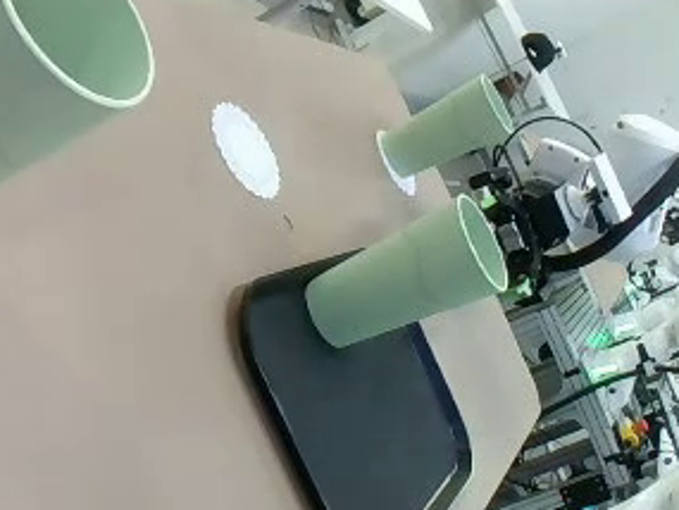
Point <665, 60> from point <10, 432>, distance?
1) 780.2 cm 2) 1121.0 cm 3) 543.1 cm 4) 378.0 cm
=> 3) 543.1 cm
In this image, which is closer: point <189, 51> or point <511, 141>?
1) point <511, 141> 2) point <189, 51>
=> 2) point <189, 51>
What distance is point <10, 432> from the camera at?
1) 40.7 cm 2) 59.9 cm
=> 1) 40.7 cm
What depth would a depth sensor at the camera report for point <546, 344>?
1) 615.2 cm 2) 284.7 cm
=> 2) 284.7 cm
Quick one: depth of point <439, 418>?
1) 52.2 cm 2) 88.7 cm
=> 2) 88.7 cm
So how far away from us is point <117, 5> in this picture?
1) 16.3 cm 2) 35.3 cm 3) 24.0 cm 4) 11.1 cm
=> 2) 35.3 cm
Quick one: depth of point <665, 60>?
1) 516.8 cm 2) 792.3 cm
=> 1) 516.8 cm
